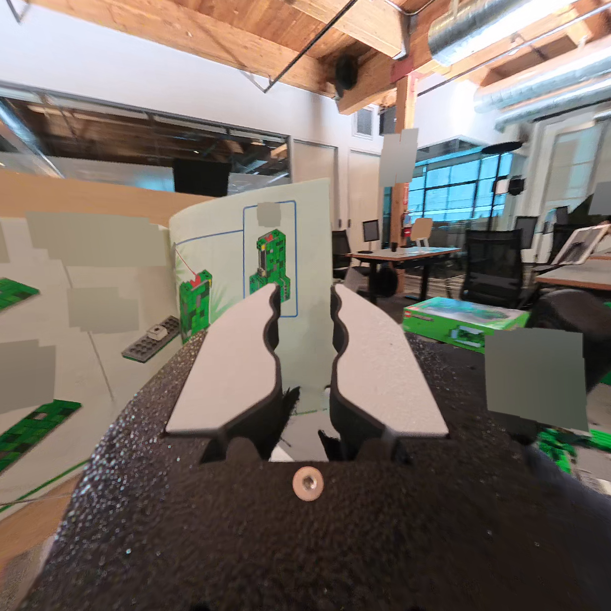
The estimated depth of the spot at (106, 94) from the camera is 271.5 cm.
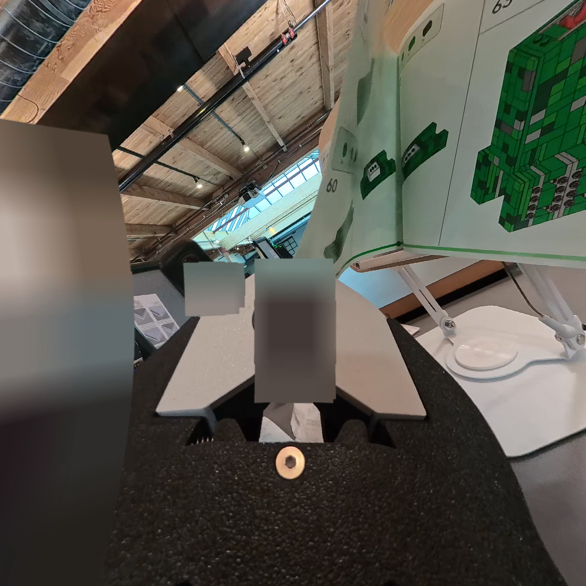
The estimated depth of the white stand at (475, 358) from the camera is 29.1 cm.
